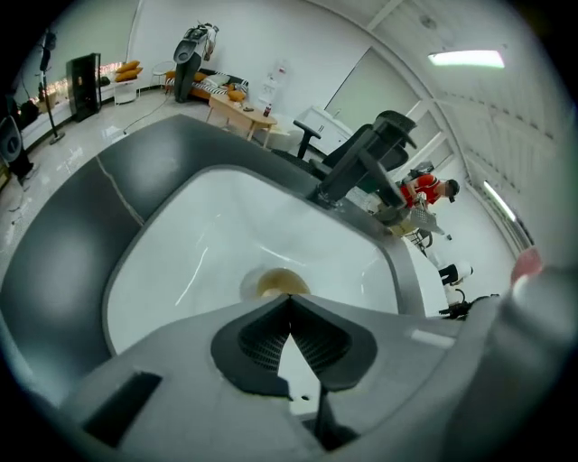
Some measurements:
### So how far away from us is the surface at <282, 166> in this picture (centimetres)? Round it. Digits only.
26

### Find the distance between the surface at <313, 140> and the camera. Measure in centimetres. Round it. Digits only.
240

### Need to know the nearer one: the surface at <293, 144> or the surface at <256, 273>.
surface at <256, 273>

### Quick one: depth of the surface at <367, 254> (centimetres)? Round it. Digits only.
30

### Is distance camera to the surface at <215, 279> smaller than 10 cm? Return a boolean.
False

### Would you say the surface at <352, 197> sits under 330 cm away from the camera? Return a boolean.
True

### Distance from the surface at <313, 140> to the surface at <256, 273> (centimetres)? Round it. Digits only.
285

